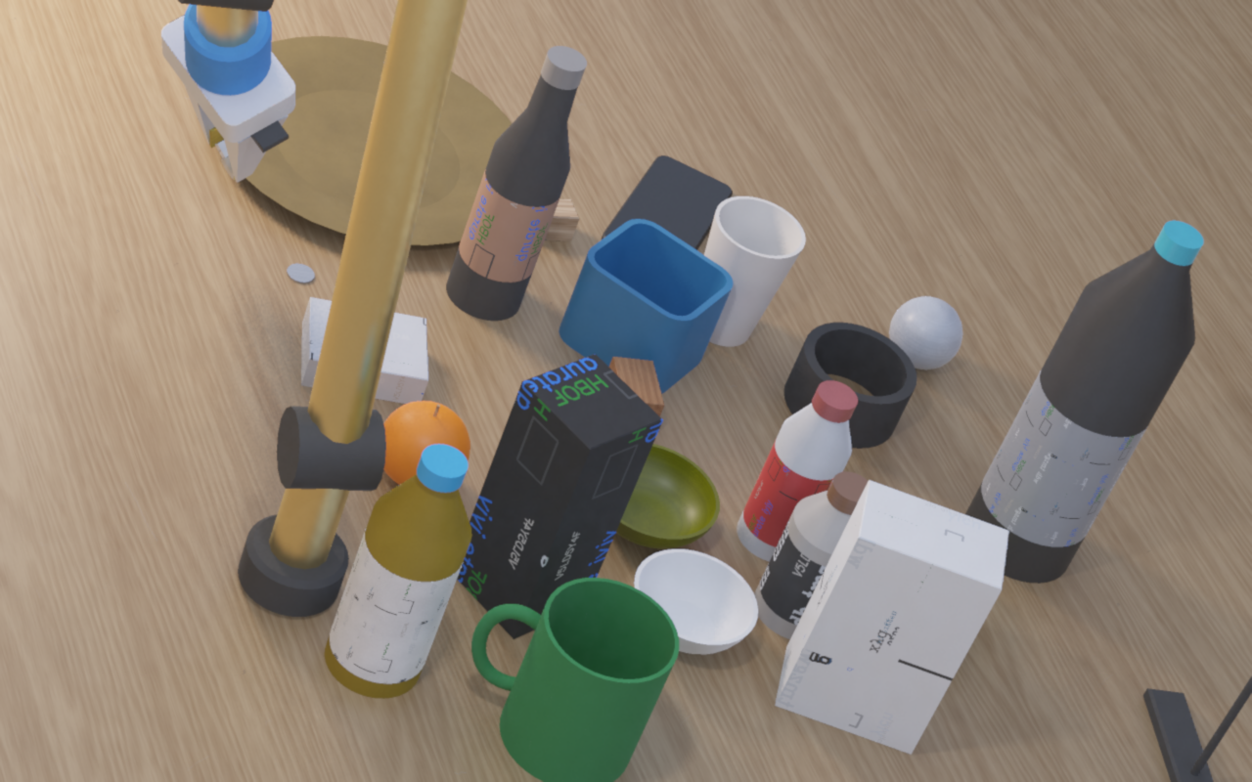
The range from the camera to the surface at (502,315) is 2.25 meters.
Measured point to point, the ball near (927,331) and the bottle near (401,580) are 0.63 meters apart.
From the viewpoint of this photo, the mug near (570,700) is 1.86 meters away.
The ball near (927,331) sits 2.32 meters from the camera.
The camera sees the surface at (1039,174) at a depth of 2.63 meters.
